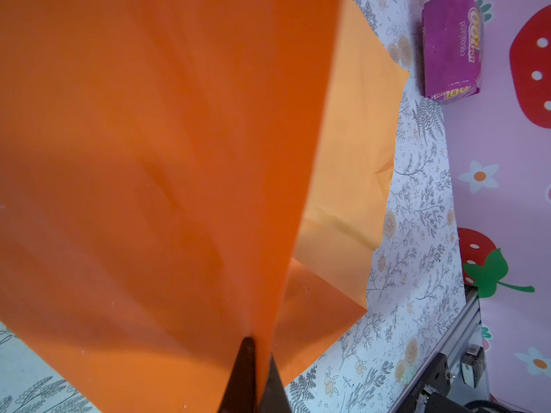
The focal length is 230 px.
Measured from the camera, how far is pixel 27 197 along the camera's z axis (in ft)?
0.38

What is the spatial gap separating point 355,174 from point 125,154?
0.26m

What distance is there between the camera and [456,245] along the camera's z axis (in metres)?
0.50

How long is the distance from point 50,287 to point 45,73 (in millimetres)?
114

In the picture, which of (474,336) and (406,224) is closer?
(406,224)

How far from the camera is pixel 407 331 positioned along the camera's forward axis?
0.38 meters

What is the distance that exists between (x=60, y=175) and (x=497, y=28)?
0.65m

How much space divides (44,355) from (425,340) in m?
0.50

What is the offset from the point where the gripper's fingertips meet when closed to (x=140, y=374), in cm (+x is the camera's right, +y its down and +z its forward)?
(-8.5, 5.5, 5.6)

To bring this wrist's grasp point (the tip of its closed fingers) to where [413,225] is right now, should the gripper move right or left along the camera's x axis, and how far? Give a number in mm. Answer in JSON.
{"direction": "right", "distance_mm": 231}

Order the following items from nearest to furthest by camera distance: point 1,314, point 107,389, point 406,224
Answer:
point 1,314
point 107,389
point 406,224

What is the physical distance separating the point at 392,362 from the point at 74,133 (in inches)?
17.50

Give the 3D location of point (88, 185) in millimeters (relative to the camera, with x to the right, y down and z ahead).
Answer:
(-113, -12, 130)

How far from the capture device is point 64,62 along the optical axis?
125 mm

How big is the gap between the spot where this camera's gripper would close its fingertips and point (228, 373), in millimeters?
117

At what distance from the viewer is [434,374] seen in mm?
400

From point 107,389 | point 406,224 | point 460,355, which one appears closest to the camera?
point 107,389

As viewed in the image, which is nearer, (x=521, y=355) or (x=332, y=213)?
(x=332, y=213)

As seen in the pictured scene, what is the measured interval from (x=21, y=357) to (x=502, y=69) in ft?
2.31

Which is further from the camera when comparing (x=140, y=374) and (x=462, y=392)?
(x=462, y=392)

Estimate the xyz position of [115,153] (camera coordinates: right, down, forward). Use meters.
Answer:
(-0.100, -0.031, 0.137)

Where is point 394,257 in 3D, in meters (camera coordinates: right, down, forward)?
(0.175, 0.072, 0.357)

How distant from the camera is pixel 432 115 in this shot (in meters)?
0.45

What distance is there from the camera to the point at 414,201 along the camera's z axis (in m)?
0.40

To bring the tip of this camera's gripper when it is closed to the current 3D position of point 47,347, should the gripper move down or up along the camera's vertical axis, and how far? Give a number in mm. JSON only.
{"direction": "down", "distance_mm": 24}

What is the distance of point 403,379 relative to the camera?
0.36 meters

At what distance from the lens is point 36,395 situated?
4.75 inches
